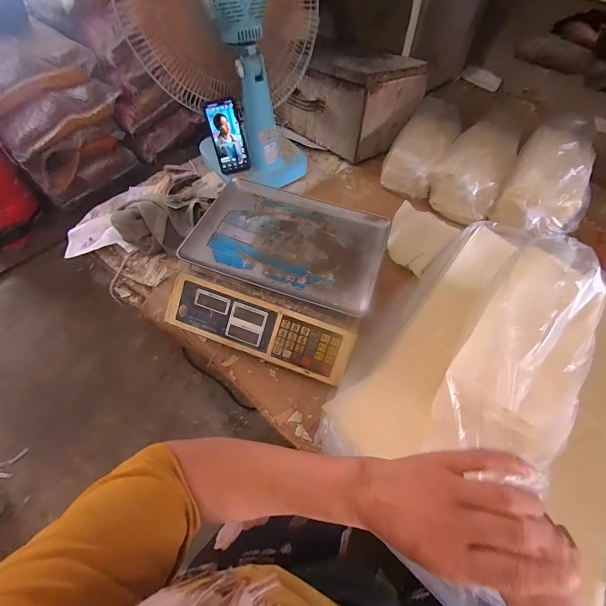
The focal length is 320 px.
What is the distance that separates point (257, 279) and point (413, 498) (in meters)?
0.393

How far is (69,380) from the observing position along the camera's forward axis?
104.0 centimetres

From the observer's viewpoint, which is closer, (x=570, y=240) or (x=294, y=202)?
(x=570, y=240)

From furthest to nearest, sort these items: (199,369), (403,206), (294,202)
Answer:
(199,369), (403,206), (294,202)

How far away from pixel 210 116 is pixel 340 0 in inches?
37.17

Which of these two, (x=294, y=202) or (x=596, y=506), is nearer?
(x=596, y=506)

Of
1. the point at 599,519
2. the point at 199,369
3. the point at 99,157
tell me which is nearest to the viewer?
the point at 599,519

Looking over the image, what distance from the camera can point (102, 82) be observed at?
4.026 ft

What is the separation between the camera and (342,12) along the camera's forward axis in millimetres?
1240

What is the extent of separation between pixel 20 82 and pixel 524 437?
1.578 m

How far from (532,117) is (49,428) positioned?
174.9 cm

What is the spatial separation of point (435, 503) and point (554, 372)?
0.785 ft

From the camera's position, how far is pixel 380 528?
23.1cm

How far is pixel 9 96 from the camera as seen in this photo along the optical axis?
40.33 inches

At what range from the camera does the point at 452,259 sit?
2.003 feet

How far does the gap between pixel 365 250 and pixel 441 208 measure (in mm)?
312

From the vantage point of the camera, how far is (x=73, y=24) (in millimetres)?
1146

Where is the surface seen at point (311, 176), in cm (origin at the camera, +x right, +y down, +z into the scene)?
(2.3, -34.1, 85.7)

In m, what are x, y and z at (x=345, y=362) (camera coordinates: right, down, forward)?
(0.070, 0.098, 0.530)

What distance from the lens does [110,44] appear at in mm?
1205

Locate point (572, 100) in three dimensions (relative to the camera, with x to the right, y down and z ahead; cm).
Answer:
(83.9, -62.9, 99.2)

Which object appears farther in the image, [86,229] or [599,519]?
[86,229]

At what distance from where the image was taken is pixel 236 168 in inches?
31.13
